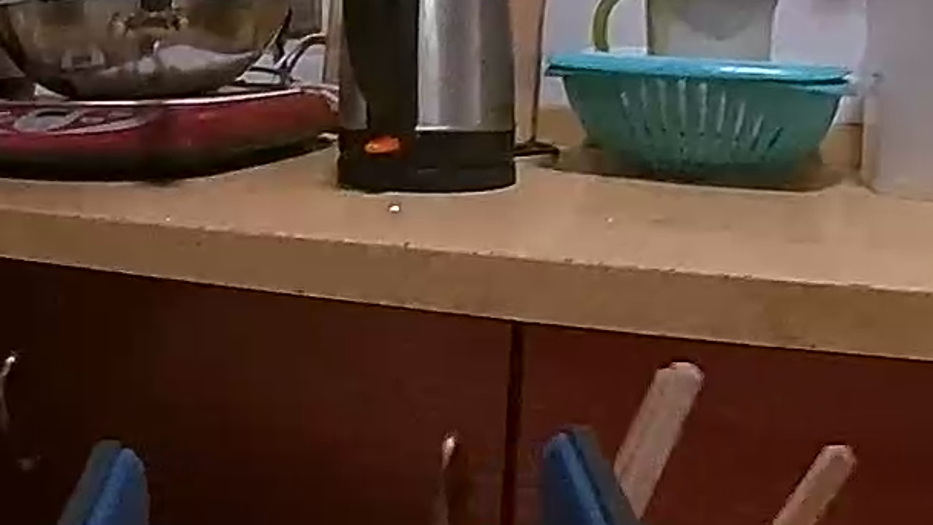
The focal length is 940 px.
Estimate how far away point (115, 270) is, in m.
0.640
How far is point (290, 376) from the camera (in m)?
0.617
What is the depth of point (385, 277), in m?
0.559
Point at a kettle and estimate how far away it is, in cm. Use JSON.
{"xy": [428, 117], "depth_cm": 71.7}
